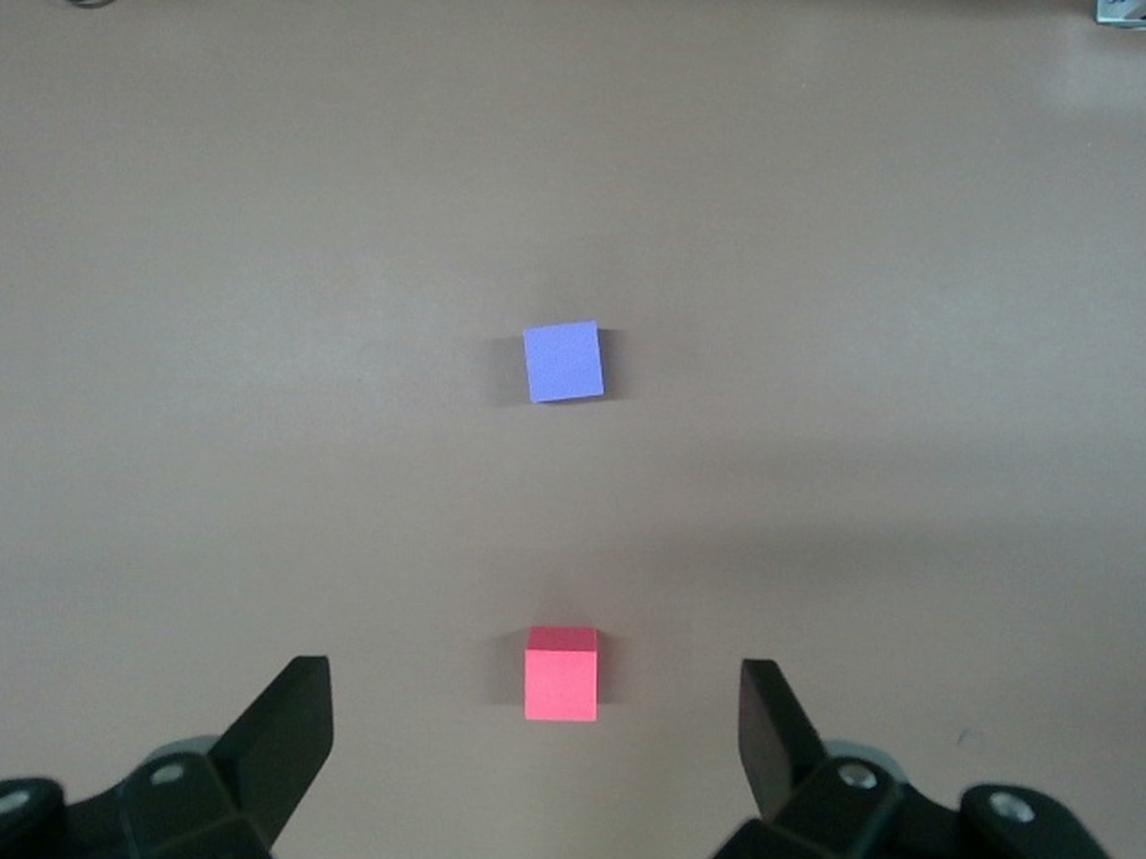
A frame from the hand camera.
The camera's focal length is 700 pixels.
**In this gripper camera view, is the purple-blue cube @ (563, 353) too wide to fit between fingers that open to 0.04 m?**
Yes

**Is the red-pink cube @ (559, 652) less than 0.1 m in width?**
Yes

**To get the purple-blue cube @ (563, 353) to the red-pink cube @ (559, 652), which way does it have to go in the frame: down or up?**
Down

